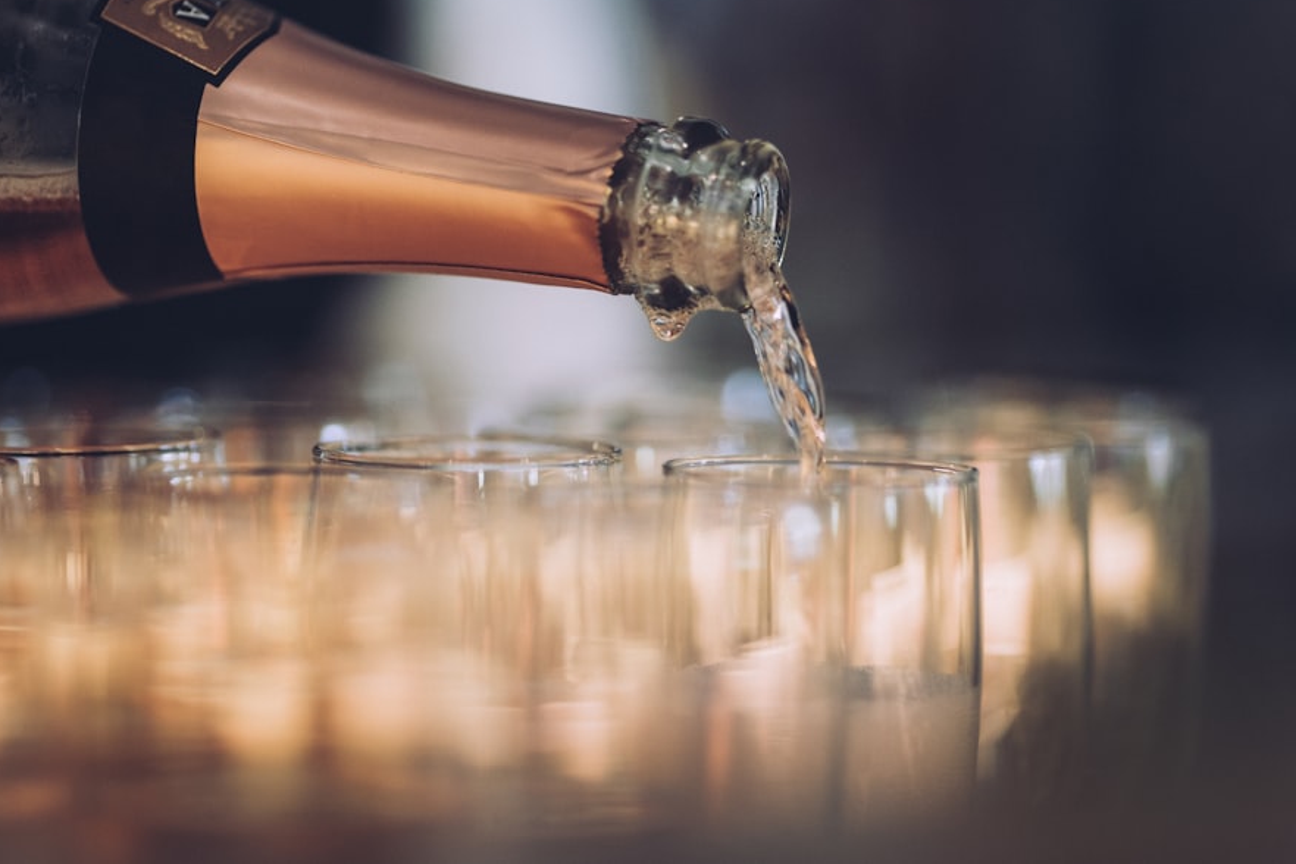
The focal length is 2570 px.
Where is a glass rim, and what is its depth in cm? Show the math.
Pixel: (828, 462)
Endpoints: (663, 465), (977, 470)
Span in pixels = √((977 − 663)² + (470 − 465)²) = 314 px
Real span ≈ 5.3 cm
Distance from the camera = focal length × real span / span in pixels = 2570 × 5.3 / 314 = 43.4 cm
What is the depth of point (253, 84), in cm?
50.7
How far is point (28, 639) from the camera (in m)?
0.44
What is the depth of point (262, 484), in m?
0.45
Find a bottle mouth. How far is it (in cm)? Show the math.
Pixel: (694, 219)
Endpoints: (650, 322), (729, 137)
Span in pixels = √((729 − 650)² + (322 − 137)²) = 201 px
Real span ≈ 3.6 cm
Distance from the camera = focal length × real span / span in pixels = 2570 × 3.6 / 201 = 46.0 cm
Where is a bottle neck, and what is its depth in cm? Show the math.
Pixel: (397, 171)
Endpoints: (199, 144), (604, 197)
Span in pixels = √((604 − 199)² + (197 − 144)²) = 408 px
Real span ≈ 7.9 cm
Distance from the camera = focal length × real span / span in pixels = 2570 × 7.9 / 408 = 49.8 cm
